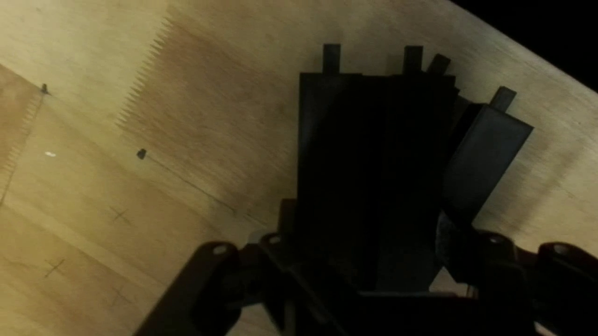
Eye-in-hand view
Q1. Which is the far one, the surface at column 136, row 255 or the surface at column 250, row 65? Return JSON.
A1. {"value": "surface at column 136, row 255"}

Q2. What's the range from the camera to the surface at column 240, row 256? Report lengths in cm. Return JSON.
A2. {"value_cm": 11.7}

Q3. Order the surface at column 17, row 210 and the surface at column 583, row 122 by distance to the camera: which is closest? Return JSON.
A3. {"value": "surface at column 583, row 122"}

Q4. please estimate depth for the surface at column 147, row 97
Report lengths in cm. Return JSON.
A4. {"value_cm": 18.7}

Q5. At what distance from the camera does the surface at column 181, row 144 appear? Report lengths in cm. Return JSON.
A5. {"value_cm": 19.0}

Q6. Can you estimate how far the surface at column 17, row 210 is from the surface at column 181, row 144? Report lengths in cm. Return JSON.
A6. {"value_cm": 11.5}

